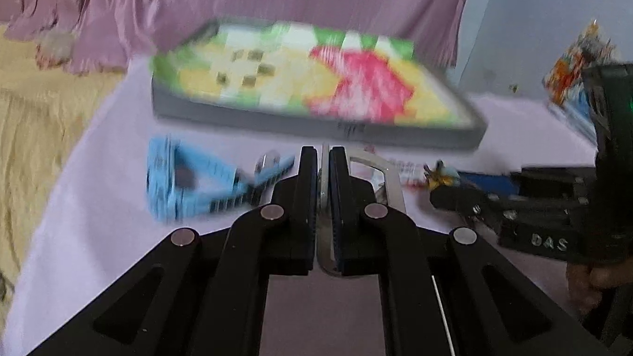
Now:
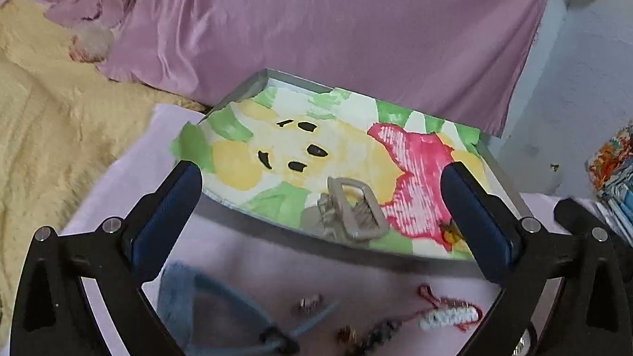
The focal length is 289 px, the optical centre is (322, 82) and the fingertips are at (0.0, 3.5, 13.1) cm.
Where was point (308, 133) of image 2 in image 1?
[257, 58]
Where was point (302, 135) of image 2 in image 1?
[252, 60]
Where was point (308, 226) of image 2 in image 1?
[262, 111]
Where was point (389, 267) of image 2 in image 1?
[334, 137]
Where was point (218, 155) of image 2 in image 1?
[185, 79]
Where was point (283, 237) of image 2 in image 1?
[243, 122]
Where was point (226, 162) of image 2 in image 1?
[191, 83]
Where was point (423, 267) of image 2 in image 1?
[361, 131]
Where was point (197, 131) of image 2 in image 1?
[166, 61]
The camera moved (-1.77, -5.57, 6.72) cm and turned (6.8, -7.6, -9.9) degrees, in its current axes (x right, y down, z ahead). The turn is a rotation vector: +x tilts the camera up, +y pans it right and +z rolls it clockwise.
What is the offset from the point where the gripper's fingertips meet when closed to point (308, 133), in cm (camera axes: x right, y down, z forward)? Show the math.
Match in image 1: (257, 58)
Lens distortion: small
Without the rotation = (257, 58) rotated by (-6.8, 7.6, 9.9) degrees = (298, 85)
Shift in y = 85 - 133 = -48 px
Pixels from centre = 85 - 82 = 3 px
Depth = (focal length × move down - pixels from centre × move ahead) / shift = (289 × (-5.57) - 3 × 6.72) / (-48) = (-1609.73 - 20.16) / (-48) = -1629.89 / (-48) = 34.0 cm
Right of the camera = (x - centre x) × depth / focal length = (308 - 322) × 34.0 / 289 = -1.6 cm
Down from the camera = (y - centre y) × depth / focal length = (133 - 82) × 34.0 / 289 = 6.0 cm
Offset = (right, down, depth) - fingertips = (-1.6, 6.0, 34.0) - (0.0, 3.5, 13.1) = (-1.6, 2.5, 20.9) cm
Would the fingertips close on that exact spot? no
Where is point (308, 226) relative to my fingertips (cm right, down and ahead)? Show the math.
Match in image 1: (262, 111)
Lens distortion: too large to triangulate
Depth ≈ 19.5 cm
Right of the camera ≈ -1.0 cm
Down from the camera ≈ 10.7 cm
Offset = (right, down, depth) - fingertips = (-1.0, 10.7, 19.5) - (0.0, 3.5, 13.1) = (-1.0, 7.2, 6.4) cm
Would the fingertips close on that exact spot? no
